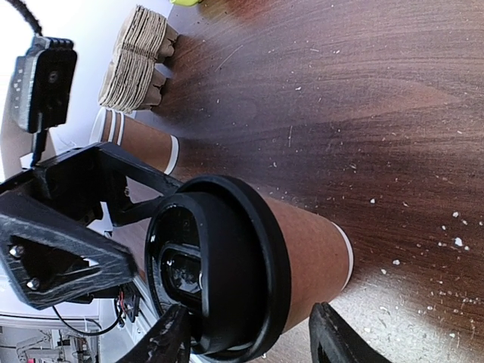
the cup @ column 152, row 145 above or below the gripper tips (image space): Above.
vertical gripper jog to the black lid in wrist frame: Up: 0.031 m.
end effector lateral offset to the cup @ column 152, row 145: Left: 0.125 m.
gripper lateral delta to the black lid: Left: 0.011 m.
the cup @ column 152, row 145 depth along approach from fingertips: 0.251 m.
